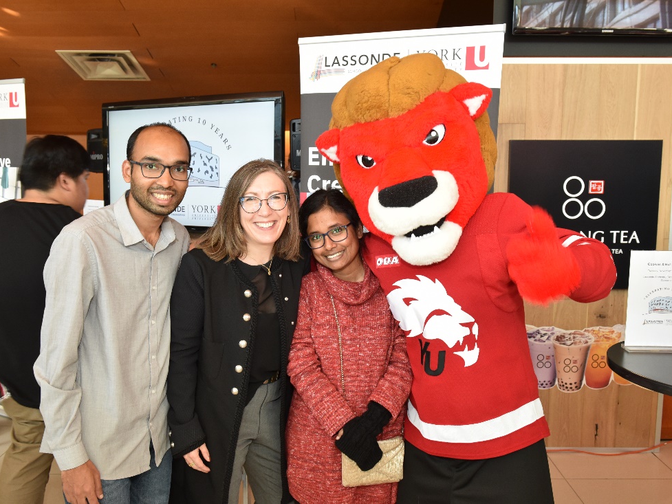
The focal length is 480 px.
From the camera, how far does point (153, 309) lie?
1464 mm

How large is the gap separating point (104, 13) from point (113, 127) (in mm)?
2721

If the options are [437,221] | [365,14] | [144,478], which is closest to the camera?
[437,221]

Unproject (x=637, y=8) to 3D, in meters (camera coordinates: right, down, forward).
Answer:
(1.75, -1.41, 2.82)

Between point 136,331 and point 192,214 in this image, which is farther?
point 192,214

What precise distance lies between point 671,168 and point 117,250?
121 inches

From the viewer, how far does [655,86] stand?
288 cm

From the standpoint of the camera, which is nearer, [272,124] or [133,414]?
[133,414]

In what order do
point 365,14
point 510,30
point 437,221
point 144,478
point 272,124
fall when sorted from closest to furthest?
point 437,221
point 144,478
point 272,124
point 510,30
point 365,14

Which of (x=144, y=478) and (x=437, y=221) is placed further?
(x=144, y=478)

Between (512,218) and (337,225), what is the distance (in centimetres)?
52

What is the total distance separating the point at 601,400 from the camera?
3.06 m

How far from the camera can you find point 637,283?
1772mm

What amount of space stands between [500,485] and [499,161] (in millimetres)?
2114

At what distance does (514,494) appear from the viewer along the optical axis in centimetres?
133

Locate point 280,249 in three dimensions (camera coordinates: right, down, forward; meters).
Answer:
(-0.18, -0.01, 1.61)

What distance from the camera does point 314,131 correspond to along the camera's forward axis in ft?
7.19

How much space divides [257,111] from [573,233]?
164cm

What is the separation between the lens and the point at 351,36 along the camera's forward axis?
2.07 m

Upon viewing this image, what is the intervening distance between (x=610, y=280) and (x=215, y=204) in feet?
6.38

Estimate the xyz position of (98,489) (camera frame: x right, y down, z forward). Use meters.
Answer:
(-0.69, 0.69, 1.40)

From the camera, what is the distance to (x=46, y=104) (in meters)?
6.99

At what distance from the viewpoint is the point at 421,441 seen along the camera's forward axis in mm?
1421
